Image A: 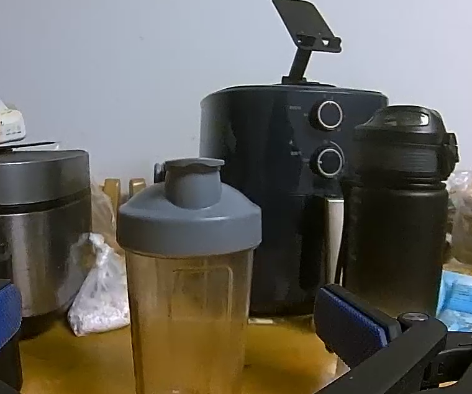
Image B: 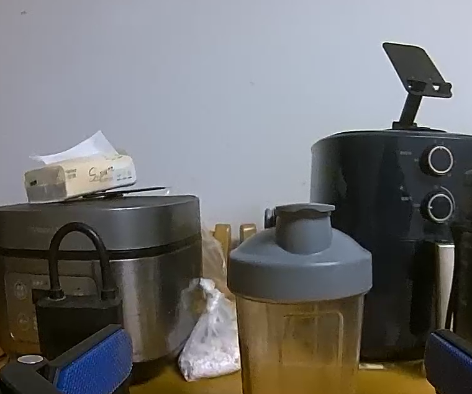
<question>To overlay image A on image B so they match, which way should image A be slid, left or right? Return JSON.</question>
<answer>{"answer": "right"}</answer>
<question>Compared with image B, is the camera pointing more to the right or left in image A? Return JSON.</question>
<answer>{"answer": "right"}</answer>
